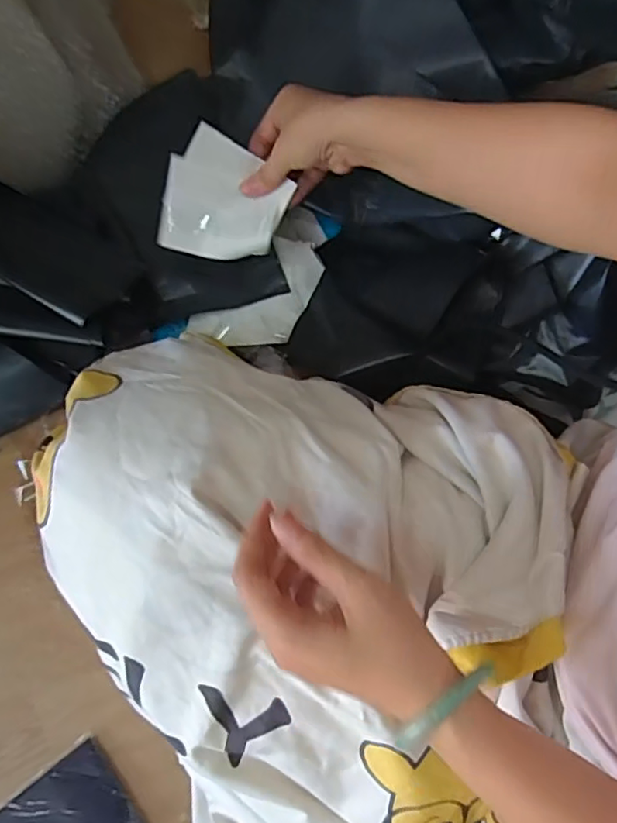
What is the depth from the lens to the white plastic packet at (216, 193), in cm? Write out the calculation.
Opposite edges: (218, 130), (163, 248)
Real size parallel to the image plane ≈ 11.9 cm
Apparent size = √((218 − 163)² + (248 − 130)²) = 130 px
Focal length ≈ 580 px
Distance = focal length × real size / apparent size = 580 × 11.9 / 130 = 53.1 cm
